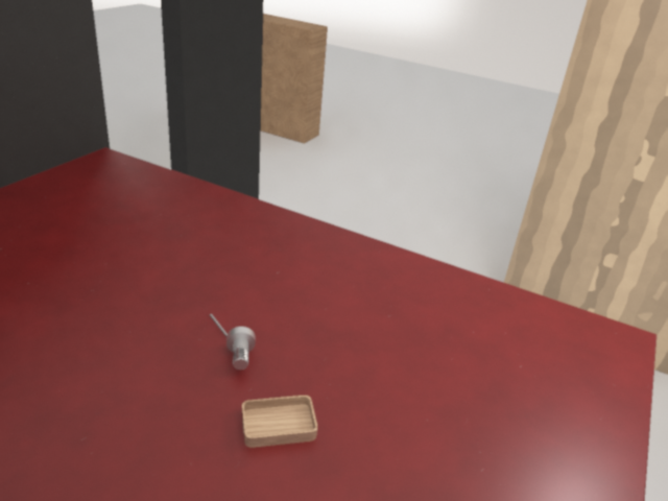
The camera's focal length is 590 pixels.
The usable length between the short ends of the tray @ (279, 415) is 7.9 cm.
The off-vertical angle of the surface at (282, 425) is 90°.
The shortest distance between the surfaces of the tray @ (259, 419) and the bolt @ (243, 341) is 5.8 cm.
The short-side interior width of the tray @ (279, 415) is 5.3 cm.
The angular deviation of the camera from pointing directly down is 58°.
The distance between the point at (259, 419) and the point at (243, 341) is 11.4 cm.
